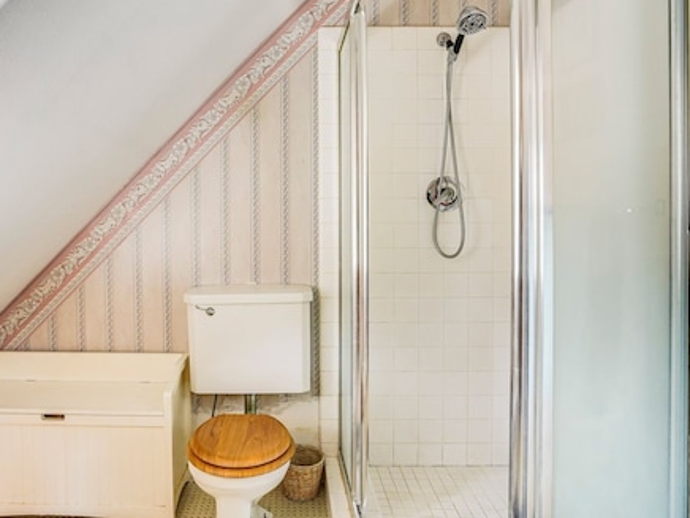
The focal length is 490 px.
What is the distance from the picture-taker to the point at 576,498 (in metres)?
1.23

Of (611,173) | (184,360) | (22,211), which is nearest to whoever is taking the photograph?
(611,173)

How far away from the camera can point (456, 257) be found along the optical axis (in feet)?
7.22

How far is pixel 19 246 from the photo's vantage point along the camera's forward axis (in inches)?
65.5

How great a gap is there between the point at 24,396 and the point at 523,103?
6.64 feet

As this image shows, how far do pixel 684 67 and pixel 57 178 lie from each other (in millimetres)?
1748

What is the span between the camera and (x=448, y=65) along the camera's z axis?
2115 millimetres

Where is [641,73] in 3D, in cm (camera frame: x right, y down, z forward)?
(69, -44, 122)

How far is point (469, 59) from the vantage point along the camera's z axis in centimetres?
211

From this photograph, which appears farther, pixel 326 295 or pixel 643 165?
pixel 326 295

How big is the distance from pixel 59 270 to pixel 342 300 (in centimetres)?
128

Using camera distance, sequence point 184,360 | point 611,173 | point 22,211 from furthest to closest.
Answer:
1. point 184,360
2. point 22,211
3. point 611,173

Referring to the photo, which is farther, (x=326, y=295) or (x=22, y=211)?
(x=326, y=295)

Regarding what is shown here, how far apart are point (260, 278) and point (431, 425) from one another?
3.26 feet

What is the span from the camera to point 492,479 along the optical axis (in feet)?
7.17

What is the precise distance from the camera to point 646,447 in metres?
1.28

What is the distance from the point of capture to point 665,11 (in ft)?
4.04

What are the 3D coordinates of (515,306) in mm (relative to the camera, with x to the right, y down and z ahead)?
(381, 106, 1178)

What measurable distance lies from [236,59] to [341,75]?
0.45 meters

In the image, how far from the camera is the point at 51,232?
1.80m

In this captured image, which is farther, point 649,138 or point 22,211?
point 22,211

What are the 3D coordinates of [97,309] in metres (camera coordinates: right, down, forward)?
(-1.13, 0.23, 2.12)

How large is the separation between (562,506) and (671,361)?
0.43m
